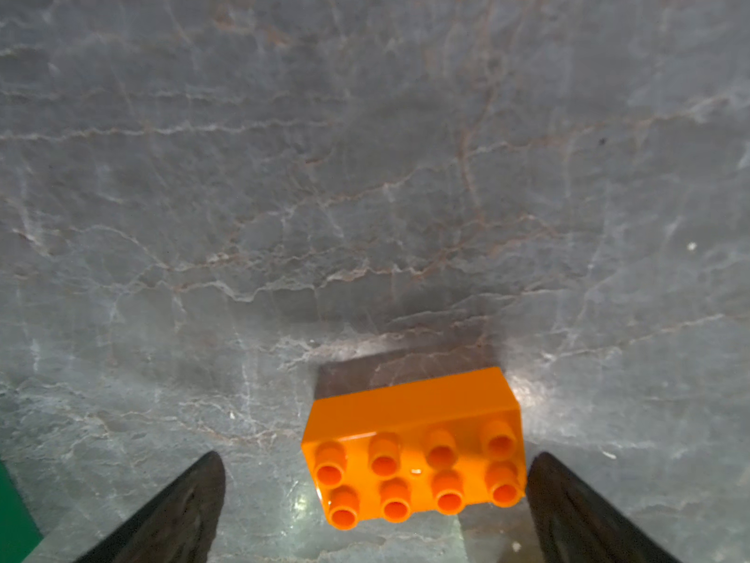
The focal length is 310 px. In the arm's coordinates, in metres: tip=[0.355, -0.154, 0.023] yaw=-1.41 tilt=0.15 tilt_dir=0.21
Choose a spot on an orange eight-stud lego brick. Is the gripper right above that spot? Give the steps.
Orange eight-stud lego brick: at (413, 448)
Going straight down, the gripper lands at: (377, 463)
Error right in the picture: about 0.010 m
Error up in the picture: about 0.008 m
Picture right, in the arm's axes = (cos(yaw), sin(yaw)) = (cos(-1.41), sin(-1.41)) = (0.160, -0.987)
Picture up, in the arm's axes = (-sin(yaw), cos(yaw)) = (0.987, 0.160)
Move = error right * picture right + error up * picture up = 0.010 * (0.160, -0.987) + 0.008 * (0.987, 0.160) = (0.009, -0.009) m
Goal = tip + move = (0.355, -0.154) + (0.009, -0.009) = (0.364, -0.163) m
Distance to move = sqrt(0.009^2 + (-0.009)^2) = 0.013 m
Lined up (within 0.02 m)? 0.013 < 0.02, so yes
